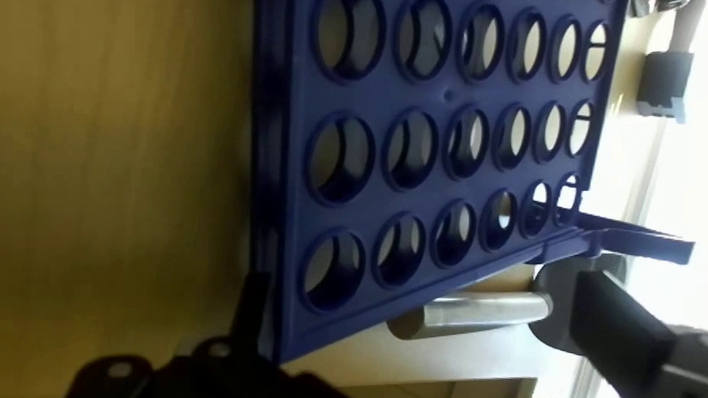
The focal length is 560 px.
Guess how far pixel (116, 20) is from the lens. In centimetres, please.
~12.4 cm
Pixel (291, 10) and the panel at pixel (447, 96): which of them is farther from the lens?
the panel at pixel (447, 96)
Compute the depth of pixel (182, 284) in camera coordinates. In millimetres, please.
~156 mm
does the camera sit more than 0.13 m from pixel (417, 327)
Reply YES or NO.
YES
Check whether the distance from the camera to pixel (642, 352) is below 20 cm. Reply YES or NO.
YES
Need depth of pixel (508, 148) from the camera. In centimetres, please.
~24.1 cm
